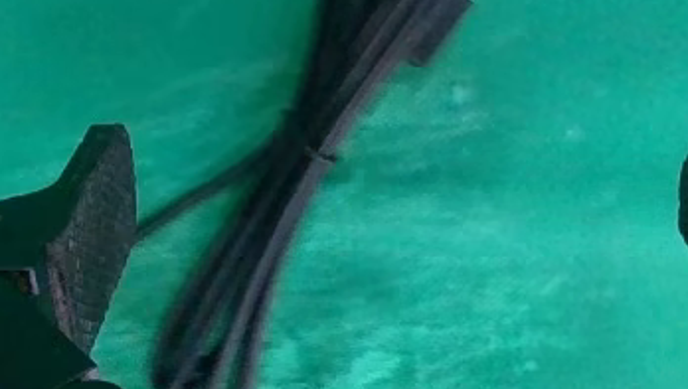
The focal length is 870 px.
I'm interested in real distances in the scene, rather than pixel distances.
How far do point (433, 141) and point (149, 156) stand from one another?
0.210 ft

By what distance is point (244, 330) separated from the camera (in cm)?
20.0

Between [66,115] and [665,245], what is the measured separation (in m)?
0.146

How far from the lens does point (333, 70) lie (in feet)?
0.602

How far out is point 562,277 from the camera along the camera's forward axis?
21.4cm

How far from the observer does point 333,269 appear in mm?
203

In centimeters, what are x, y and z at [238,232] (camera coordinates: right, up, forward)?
(-2.3, -0.8, 19.3)

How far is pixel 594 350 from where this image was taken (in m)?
0.222

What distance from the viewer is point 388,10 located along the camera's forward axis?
0.178 metres

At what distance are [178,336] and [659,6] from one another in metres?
0.135

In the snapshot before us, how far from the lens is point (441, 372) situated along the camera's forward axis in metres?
0.216

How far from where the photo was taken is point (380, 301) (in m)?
0.208

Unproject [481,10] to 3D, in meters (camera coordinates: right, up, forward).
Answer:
(0.031, 0.041, 0.191)

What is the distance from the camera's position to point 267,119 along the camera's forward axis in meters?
0.191

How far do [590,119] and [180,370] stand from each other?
0.111 metres

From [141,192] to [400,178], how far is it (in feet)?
0.191

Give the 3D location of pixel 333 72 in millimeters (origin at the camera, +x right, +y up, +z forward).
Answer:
(-2, 26, 184)
